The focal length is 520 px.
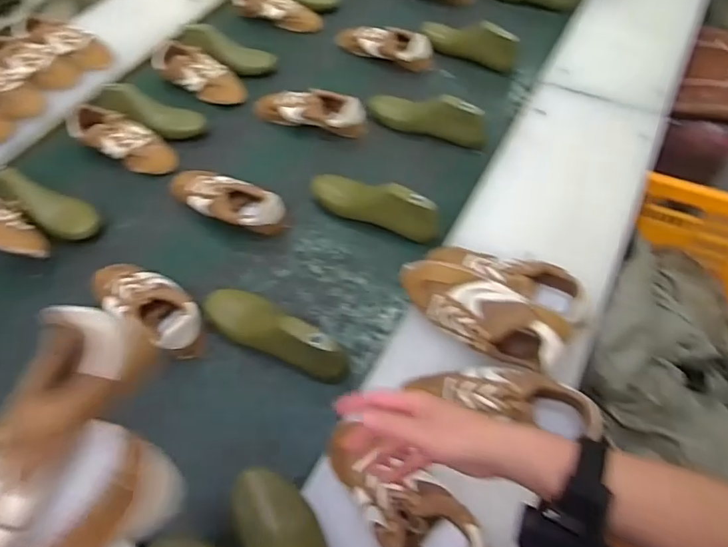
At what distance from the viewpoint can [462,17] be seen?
1290mm

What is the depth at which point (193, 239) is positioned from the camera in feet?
3.131

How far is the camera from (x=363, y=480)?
59.3 cm

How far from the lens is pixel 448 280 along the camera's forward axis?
702mm

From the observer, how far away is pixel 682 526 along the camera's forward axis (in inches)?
13.45

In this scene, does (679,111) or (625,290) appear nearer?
(625,290)

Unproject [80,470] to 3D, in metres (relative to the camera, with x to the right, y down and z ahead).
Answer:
(-0.182, 0.125, 0.344)

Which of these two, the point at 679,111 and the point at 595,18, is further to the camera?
the point at 679,111

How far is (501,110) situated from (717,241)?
20.84 inches

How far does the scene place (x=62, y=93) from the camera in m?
1.097

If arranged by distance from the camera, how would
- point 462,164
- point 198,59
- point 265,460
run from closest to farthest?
1. point 265,460
2. point 462,164
3. point 198,59

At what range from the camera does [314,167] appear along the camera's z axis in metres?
1.056

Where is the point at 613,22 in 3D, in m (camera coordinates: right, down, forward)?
(0.561, -0.563, 1.117)

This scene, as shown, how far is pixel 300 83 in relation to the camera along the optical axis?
1141mm

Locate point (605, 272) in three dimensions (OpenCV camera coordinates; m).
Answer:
(0.367, -0.002, 0.781)

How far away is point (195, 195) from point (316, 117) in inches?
11.30

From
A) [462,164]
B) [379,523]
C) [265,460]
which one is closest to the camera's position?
[379,523]

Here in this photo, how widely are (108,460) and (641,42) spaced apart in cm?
120.3

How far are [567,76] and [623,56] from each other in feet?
0.398

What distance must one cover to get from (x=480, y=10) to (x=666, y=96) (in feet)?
1.795

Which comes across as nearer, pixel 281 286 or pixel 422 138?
pixel 281 286

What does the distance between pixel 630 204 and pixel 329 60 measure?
73.3 centimetres

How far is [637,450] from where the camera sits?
31.75 inches
